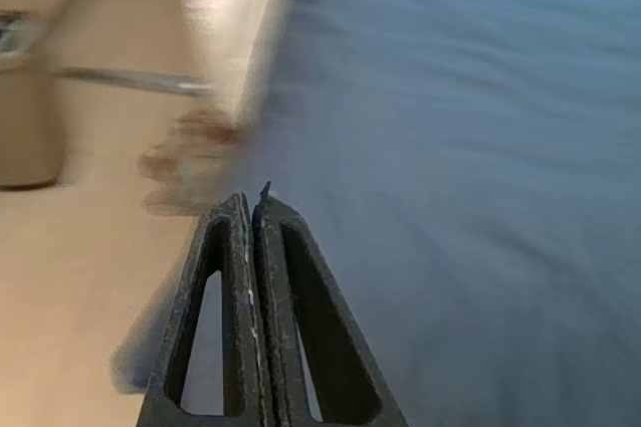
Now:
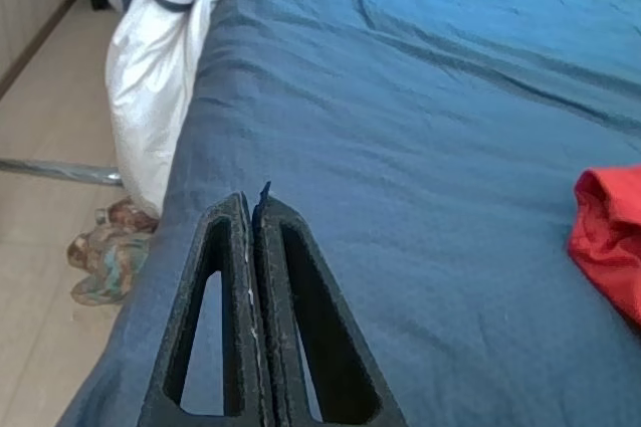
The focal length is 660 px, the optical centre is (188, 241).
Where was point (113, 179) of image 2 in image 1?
[185, 88]
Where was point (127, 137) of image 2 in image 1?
[201, 42]
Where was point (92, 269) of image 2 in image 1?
[165, 180]
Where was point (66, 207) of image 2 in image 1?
[141, 117]
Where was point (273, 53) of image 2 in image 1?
out of view
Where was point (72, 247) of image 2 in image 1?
[144, 158]
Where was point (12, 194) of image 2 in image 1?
[87, 103]
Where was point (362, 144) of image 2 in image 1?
[462, 42]
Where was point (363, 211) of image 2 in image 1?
[461, 115]
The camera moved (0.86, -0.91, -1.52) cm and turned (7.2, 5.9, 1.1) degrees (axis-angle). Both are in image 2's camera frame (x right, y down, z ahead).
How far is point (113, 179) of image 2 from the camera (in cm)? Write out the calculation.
In image 1: (185, 88)
Lens distortion: small
Without the rotation = (185, 88) rotated by (-7.2, -5.9, -1.1) degrees = (115, 174)
Parallax in y = 174 - 179 = -5 px, too small to triangulate
Depth ≈ 159.2 cm
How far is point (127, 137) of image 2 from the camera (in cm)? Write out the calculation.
In image 1: (201, 42)
Lens distortion: small
Without the rotation = (201, 42) rotated by (-7.2, -5.9, -1.1) degrees = (130, 130)
Parallax in y = 130 - 137 = -7 px, too small to triangulate
Depth ≈ 112.4 cm
